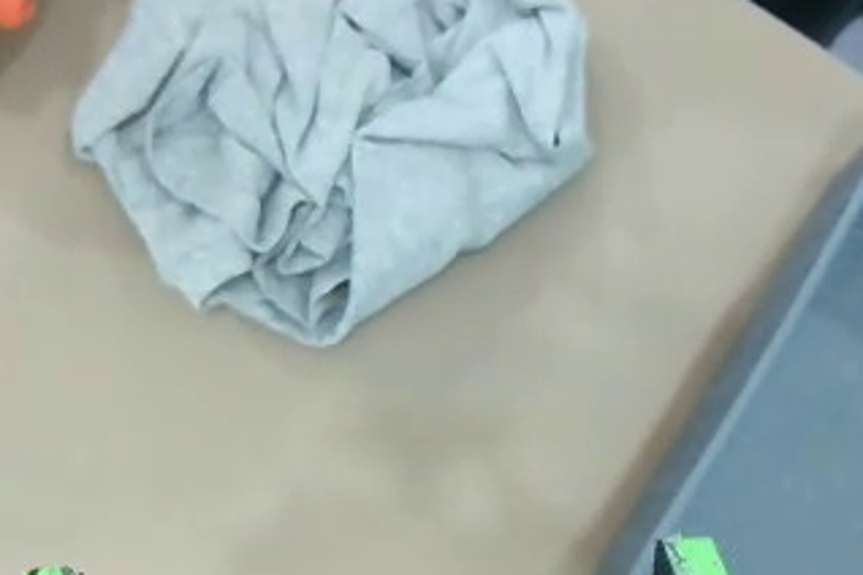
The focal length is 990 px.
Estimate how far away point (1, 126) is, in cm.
51.7
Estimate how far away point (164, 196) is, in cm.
47.8
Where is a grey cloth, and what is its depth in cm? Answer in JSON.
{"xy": [308, 139], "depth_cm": 46.8}
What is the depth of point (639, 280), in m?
0.500
